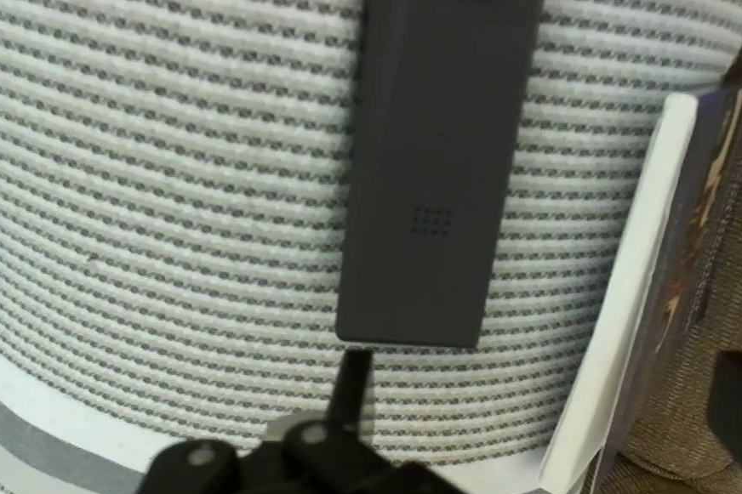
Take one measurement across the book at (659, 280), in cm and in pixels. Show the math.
Real span ≈ 18.4 cm
Opposite edges: (588, 492), (725, 85)
Span in the image = √((725 − 588)² + (492 − 85)²) = 429 px
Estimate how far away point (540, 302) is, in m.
0.218
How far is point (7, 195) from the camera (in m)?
0.199
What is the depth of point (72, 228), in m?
0.195
